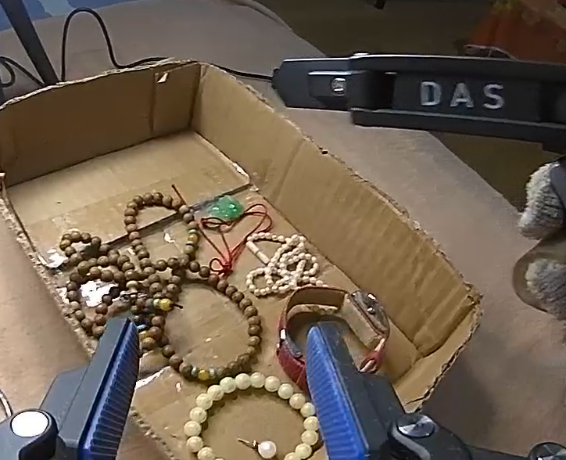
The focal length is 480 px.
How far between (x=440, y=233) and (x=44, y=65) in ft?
1.121

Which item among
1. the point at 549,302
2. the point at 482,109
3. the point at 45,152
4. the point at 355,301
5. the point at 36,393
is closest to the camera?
the point at 482,109

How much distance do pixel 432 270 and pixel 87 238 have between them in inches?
7.57

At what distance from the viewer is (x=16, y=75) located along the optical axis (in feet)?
1.223

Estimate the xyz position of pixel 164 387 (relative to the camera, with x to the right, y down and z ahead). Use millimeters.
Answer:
(-56, 77, 219)

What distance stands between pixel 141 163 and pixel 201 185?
0.155ft

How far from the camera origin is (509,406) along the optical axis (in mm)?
267

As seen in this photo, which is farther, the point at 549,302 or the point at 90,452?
the point at 549,302

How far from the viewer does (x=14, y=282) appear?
0.242 m

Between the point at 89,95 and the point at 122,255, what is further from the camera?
the point at 89,95

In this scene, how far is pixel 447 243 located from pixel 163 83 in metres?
0.242

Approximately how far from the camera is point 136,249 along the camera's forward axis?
10.41 inches

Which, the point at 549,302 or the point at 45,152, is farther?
the point at 45,152

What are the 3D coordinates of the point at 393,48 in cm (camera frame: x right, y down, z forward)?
(36.7, -57.2, 144.2)

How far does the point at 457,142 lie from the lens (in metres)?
1.136

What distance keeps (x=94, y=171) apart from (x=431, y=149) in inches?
11.91

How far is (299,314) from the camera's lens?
0.880 ft

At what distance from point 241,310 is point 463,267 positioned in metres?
0.176

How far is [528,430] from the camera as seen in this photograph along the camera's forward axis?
0.845 ft

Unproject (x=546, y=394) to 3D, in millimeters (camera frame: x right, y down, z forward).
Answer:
(181, 111, 278)

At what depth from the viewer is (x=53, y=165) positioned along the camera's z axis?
0.966ft

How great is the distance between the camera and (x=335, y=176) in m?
0.287

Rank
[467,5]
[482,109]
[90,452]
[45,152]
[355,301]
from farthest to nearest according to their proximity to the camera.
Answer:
[467,5], [45,152], [355,301], [482,109], [90,452]
